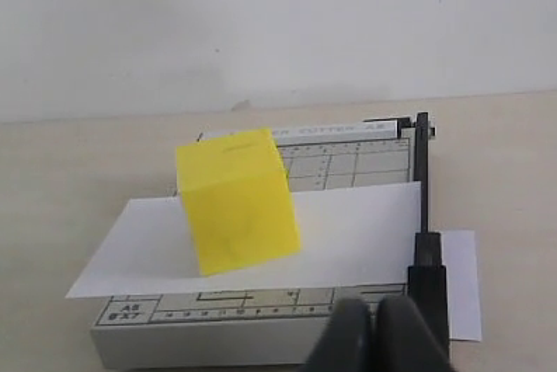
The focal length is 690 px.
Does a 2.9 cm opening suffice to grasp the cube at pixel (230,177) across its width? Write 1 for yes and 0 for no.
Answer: 0
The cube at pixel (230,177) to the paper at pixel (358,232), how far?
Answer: 9.2 cm
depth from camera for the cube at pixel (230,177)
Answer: 39.5 cm
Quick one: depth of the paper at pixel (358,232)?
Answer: 44.1 cm
